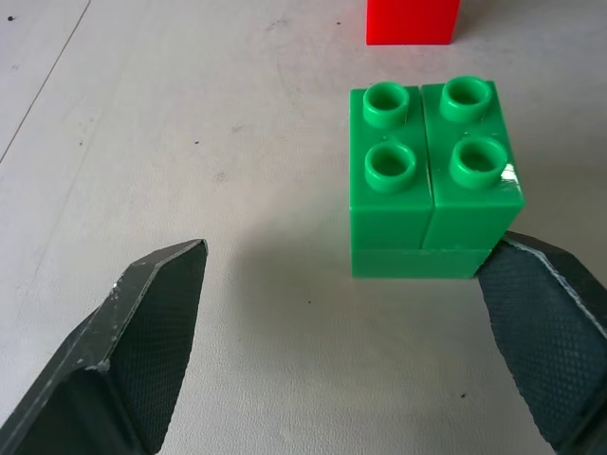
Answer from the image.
Input: Is the spot at (101, 277) nearer the camera than the spot at (519, 380), or is it the reverse?
Output: spot at (519, 380)
Input: Is the spot at (296, 384) nearer the camera than the spot at (430, 61), or is it the reverse?
Output: spot at (296, 384)
Input: Along the viewing direction, how far away is the spot at (513, 308)? In centimeters, please. Number only.
Output: 7.7
Input: From this vantage point, how far off is the spot at (408, 351)? In centimeters, please. Number only.
Output: 8.8
Input: How far does the camera sit from the spot at (179, 320)? In centimeters, please. Number only.
Output: 8.2
